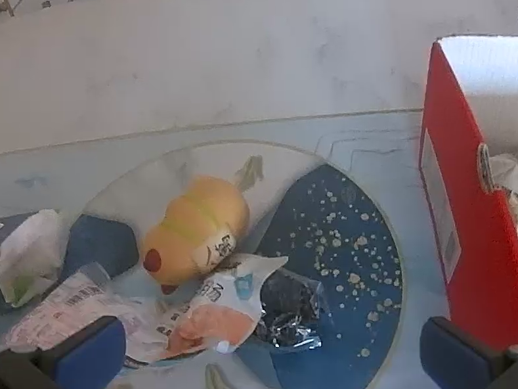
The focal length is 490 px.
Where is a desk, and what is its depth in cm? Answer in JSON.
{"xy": [155, 75], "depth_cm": 45.8}
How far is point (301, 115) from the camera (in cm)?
39.7
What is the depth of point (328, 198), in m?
0.340
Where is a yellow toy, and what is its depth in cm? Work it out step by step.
Position in the image: (197, 236)
Endpoints: (149, 274), (240, 191)
Size in the image = √((240 − 149)² + (274 − 191)²) = 123 px
Physical size ≈ 7.4 cm
Distance from the camera = focal length × physical size ÷ size in the image = 490 × 7.4 ÷ 123 = 29.5 cm
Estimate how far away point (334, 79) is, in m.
0.424
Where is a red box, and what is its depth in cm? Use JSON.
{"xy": [476, 219], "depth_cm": 22.1}
